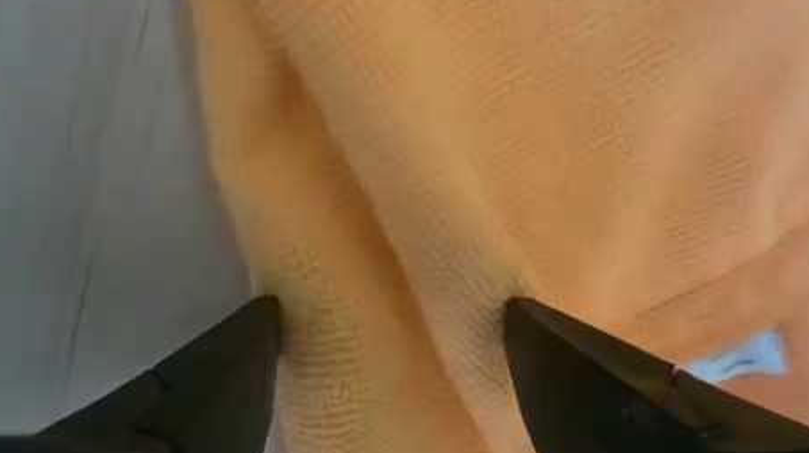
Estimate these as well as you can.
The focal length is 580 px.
Tell me which way, left or right, the TCP should go for the orange microfiber towel at pixel 556,91.
Answer:
Right.
To get my fingers lined up with the small white tag at pixel 758,357, which way and how far do I move sideways?
Answer:
0.108 meters to the right.
What's the remaining forward stroke to the orange microfiber towel at pixel 556,91?
Answer:
Roughly 0.029 meters.
Would a 0.02 meters advance of the TCP along its approach vector fall short of the small white tag at pixel 758,357?
Answer:
Yes.
Along the gripper's own up/down axis, how far is the orange microfiber towel at pixel 556,91 from the gripper's pointing line?
Answer:
0.038 meters up.
